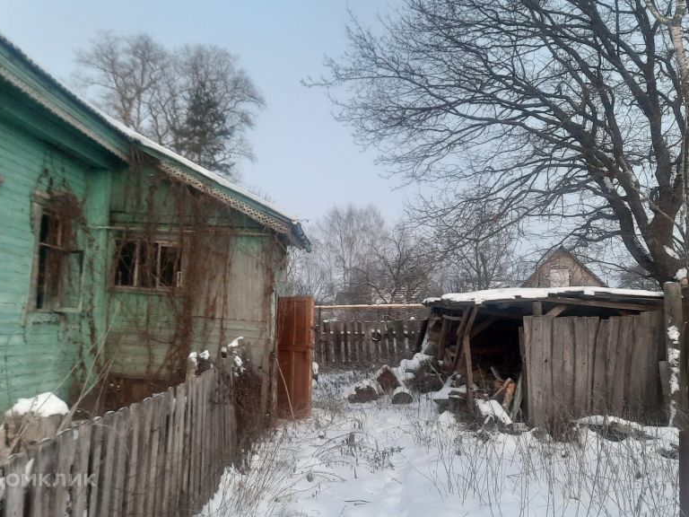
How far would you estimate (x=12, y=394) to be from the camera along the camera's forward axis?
6.16 metres

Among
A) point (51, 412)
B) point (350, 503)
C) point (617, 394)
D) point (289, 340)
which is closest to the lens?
point (51, 412)

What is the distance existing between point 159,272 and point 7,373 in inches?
89.1

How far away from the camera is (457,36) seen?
10.5m

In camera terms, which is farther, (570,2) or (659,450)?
(570,2)

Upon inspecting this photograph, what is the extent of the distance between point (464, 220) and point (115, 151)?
6.44m

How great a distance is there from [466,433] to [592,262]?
6.32 m

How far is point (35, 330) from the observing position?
6521mm

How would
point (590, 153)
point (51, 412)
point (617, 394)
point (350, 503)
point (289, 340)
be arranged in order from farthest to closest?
point (590, 153) → point (289, 340) → point (617, 394) → point (350, 503) → point (51, 412)

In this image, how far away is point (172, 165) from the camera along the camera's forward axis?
24.4 ft

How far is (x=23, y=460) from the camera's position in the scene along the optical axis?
1.94 m

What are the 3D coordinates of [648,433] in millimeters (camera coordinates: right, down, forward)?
(3503, 2023, 5449)

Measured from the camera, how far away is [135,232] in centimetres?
762

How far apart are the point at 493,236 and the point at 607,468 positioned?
19.2 ft

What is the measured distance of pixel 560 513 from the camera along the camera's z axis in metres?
3.70

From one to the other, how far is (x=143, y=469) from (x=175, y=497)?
62cm

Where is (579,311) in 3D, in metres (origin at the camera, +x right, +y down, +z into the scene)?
(3.83, 0.87, 7.77)

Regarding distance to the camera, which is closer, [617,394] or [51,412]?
[51,412]

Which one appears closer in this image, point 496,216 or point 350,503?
point 350,503

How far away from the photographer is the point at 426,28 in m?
10.7

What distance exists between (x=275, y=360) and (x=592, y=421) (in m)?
4.53

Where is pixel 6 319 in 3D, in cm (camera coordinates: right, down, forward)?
(-399, 73, 605)

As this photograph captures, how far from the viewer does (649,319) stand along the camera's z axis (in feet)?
21.4
